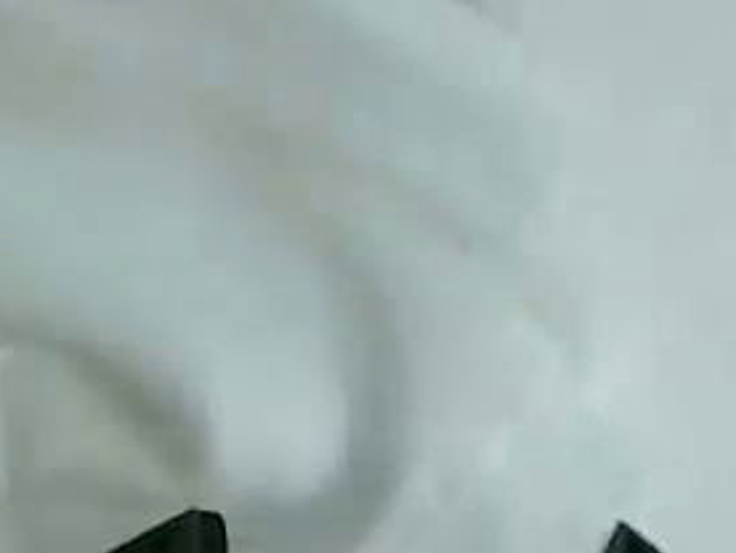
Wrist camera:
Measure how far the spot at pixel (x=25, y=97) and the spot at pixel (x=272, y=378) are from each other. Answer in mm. approx 48 mm
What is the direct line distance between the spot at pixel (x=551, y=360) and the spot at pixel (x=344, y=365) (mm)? It comes to 28 mm.
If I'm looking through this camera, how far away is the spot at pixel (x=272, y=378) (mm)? It's 162 mm away.
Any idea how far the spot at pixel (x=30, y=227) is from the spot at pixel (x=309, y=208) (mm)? Approximately 36 mm.
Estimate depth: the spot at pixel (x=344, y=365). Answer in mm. About 162 mm.
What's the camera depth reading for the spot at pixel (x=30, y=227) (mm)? It's about 153 mm away.
